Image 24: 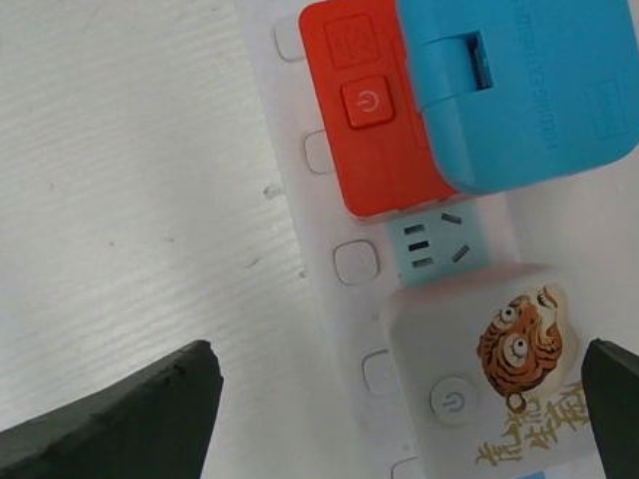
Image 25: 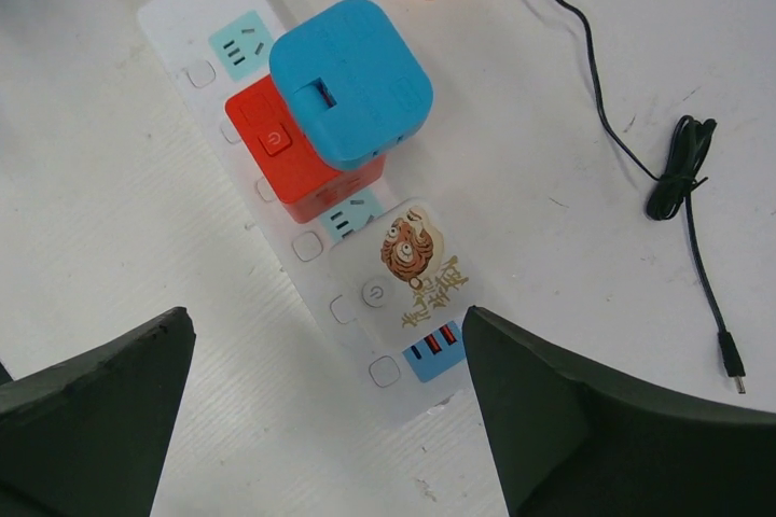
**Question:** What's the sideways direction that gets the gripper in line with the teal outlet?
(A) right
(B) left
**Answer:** B

